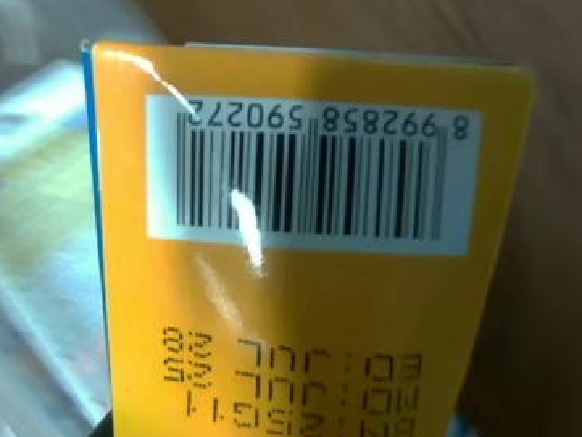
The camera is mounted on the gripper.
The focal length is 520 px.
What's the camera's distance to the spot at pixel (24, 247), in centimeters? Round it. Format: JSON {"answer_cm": 26}
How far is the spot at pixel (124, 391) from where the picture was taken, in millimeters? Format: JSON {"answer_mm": 59}
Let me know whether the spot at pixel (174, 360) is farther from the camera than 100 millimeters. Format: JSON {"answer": false}
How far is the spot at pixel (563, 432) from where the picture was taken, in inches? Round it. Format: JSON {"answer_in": 13}
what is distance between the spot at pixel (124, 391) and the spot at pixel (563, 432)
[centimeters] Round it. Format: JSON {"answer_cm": 35}
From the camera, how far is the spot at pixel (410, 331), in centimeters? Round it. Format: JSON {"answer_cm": 6}
